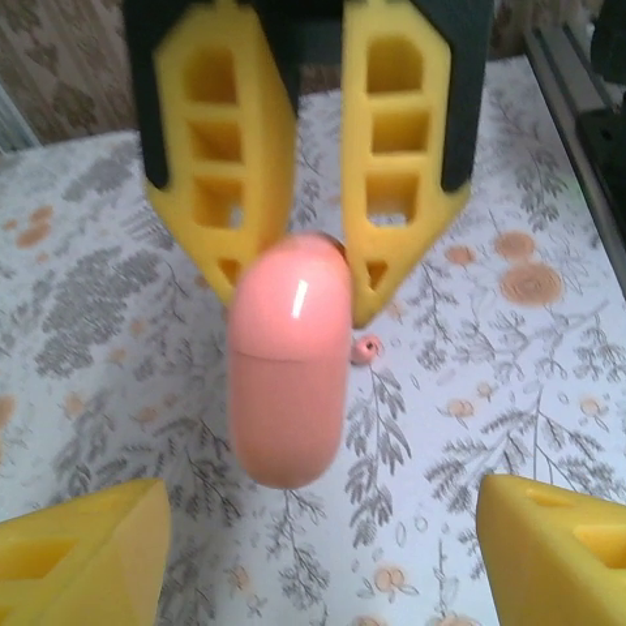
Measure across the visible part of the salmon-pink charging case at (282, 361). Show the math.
Real size ≈ 2.0 cm
Endpoints: (228, 361), (348, 361)
Size in pixels = 348 - 228 = 120 px
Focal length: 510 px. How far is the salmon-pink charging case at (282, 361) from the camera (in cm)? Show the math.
Distance from the camera = focal length × real size / size in pixels = 510 × 2.0 / 120 = 8.5 cm
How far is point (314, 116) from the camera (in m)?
0.572
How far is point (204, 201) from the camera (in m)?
0.109
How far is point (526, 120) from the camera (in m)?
0.467
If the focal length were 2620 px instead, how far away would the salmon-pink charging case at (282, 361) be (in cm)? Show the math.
Distance from the camera = focal length × real size / size in pixels = 2620 × 2.0 / 120 = 43.7 cm
